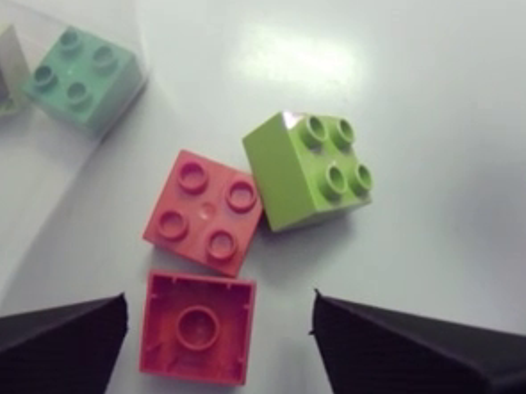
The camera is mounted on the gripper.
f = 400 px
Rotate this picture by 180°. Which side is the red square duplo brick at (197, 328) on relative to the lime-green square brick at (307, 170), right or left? right
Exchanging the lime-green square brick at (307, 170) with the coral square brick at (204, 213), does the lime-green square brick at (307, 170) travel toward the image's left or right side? left
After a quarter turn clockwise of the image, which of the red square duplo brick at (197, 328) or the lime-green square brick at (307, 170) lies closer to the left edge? the red square duplo brick
